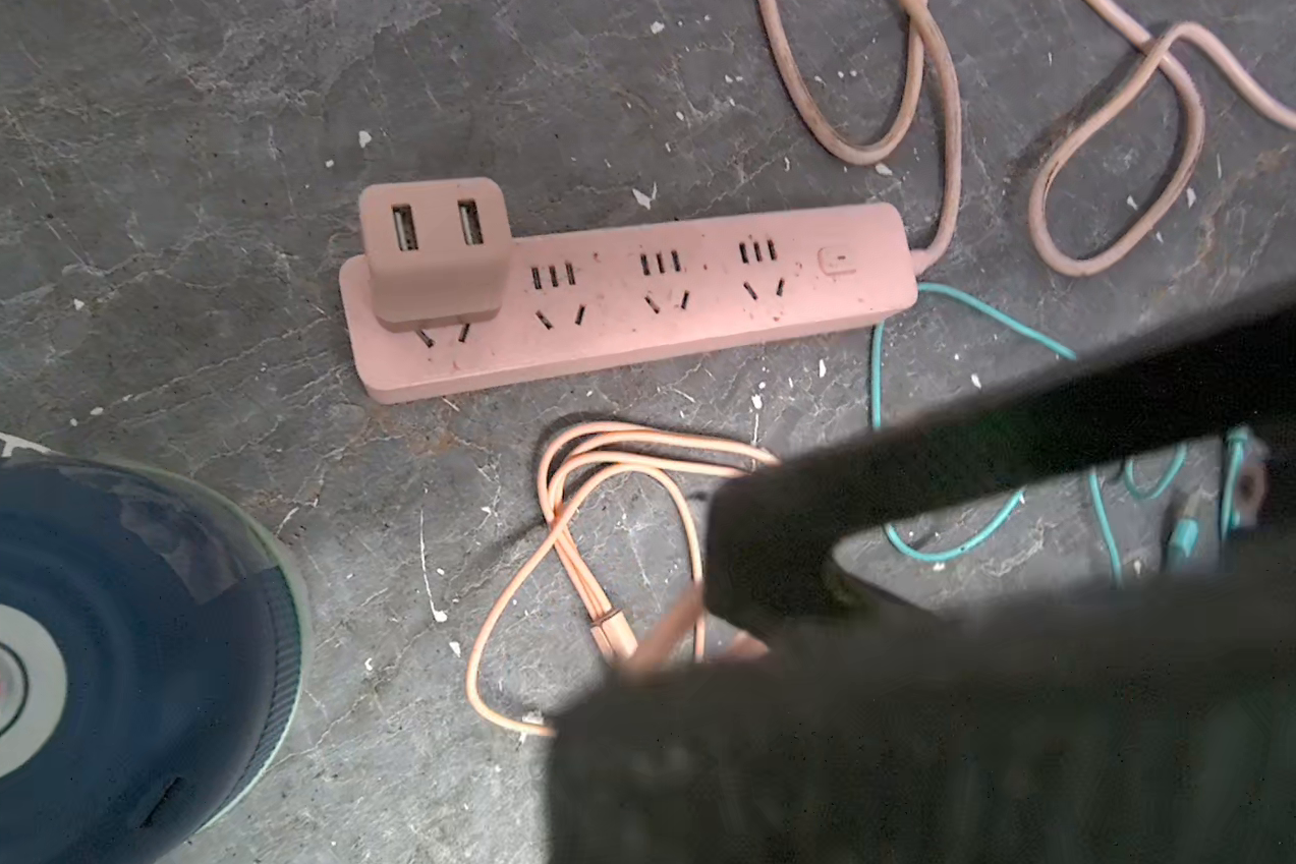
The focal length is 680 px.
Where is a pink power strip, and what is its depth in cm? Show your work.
Pixel: (616, 296)
Edge pixels: (349, 332), (912, 270)
Apparent size = √((912 − 349)² + (332 − 270)²) = 566 px
Physical size ≈ 22.5 cm
Depth = focal length × physical size / apparent size = 680 × 22.5 / 566 = 27.0 cm
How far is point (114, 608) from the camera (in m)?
0.12
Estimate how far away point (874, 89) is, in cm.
33.0
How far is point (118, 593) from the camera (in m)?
0.13
